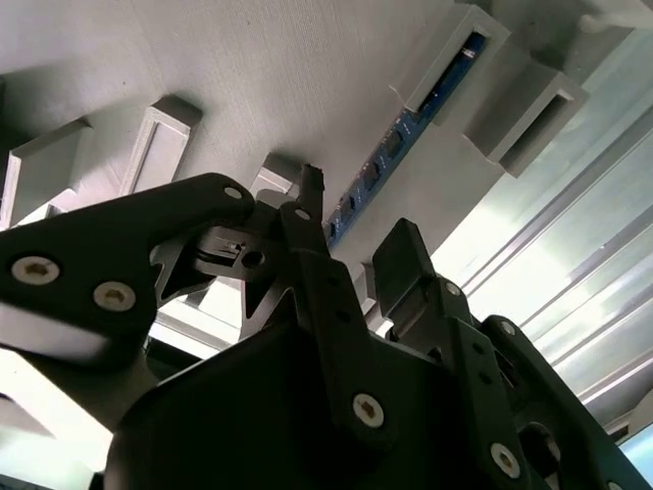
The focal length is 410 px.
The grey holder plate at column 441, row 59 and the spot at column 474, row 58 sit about 1.0 centimetres from each other.
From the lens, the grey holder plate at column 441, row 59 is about 12.6 centimetres away.
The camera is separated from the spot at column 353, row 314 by 8.6 centimetres.
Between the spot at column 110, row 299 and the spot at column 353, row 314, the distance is 4.6 centimetres.
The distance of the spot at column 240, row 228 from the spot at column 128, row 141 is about 9.7 centimetres.
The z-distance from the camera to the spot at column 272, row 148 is 16.8 centimetres.
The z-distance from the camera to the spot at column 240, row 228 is 10.4 centimetres.
